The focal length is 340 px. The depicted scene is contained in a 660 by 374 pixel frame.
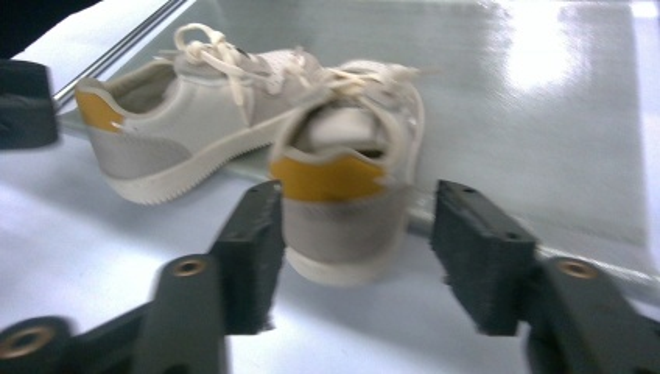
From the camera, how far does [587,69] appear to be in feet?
0.778

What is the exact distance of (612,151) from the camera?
19.7cm

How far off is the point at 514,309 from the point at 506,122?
0.591ft

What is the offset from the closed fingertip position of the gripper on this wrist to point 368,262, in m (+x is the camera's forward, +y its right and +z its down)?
(0.046, 0.009, 0.029)

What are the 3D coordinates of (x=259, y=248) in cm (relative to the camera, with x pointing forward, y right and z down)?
(7.2, -1.5, 1.3)

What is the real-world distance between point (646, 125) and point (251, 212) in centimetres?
24.7

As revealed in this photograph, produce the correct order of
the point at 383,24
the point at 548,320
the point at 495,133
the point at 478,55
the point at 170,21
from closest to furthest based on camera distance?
the point at 548,320, the point at 495,133, the point at 478,55, the point at 383,24, the point at 170,21

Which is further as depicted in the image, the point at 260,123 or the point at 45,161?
the point at 45,161

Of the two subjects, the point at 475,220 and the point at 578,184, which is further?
the point at 578,184

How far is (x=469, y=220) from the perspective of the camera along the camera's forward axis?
8.1cm

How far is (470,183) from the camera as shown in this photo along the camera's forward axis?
7.88 inches

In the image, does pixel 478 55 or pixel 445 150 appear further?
pixel 478 55

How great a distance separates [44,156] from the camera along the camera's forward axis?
0.277 m

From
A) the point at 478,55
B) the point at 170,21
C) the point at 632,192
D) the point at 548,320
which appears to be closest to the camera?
the point at 548,320

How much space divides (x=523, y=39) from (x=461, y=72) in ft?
0.203

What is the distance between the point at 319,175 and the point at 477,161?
131 mm

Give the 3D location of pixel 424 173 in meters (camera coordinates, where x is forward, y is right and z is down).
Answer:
(0.209, 0.058, -0.008)

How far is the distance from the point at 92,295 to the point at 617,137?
0.327 meters

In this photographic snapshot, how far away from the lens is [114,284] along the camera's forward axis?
0.200 metres

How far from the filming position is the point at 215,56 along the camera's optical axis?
7.46 inches

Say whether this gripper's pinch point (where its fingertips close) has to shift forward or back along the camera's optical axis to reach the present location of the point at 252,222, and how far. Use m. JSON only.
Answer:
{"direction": "back", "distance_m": 0.034}

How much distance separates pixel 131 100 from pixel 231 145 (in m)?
0.062

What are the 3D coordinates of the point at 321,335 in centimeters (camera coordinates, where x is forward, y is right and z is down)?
(16.6, -0.4, 7.3)

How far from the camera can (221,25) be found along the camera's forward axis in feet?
1.147

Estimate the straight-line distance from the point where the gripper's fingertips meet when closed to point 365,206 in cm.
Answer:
2.8

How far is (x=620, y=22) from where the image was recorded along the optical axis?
0.850 feet

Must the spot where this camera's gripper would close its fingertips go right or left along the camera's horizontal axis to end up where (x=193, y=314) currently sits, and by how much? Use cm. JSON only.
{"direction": "left", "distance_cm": 3.1}
